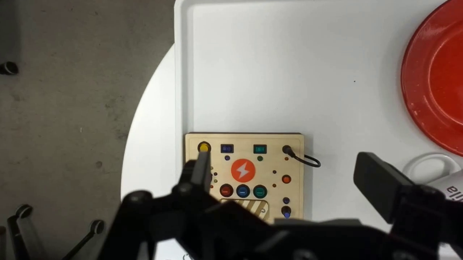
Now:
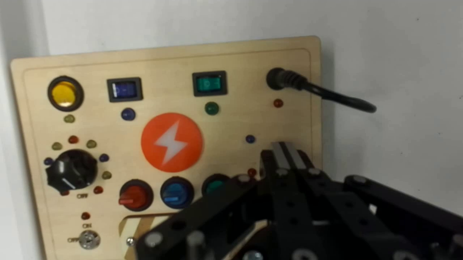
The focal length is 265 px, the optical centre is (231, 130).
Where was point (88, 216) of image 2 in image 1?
hidden
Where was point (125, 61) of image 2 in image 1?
[228, 138]
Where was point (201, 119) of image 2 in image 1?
[255, 162]
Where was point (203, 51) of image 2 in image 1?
[259, 137]
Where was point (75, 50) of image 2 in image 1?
[204, 128]
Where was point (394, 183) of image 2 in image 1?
[337, 196]
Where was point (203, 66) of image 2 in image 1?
[258, 142]
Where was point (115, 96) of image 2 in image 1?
[223, 150]
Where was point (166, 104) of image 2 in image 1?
[242, 155]
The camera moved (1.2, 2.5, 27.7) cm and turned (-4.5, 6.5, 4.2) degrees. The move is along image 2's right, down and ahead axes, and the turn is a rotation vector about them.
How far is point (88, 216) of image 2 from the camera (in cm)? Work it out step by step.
In image 1: hidden, so can't triangulate
Depth by eye ≈ 19.1 cm
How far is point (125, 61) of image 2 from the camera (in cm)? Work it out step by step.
In image 1: (228, 138)
Lens distortion: small
Corrected for the turn = (228, 138) rotated by (4.5, -6.5, -4.2) degrees = (198, 118)
Parallax in x = 198 - 125 = 73 px
Pixels from centre = 198 - 231 = -33 px
Depth = (focal length · move right - pixels from centre · move ahead) / parallax = (265 · 1.2 - (-33) · 27.7) / 73 = (318 - (-914.1)) / 73 = 1232.1 / 73 = 16.9 cm
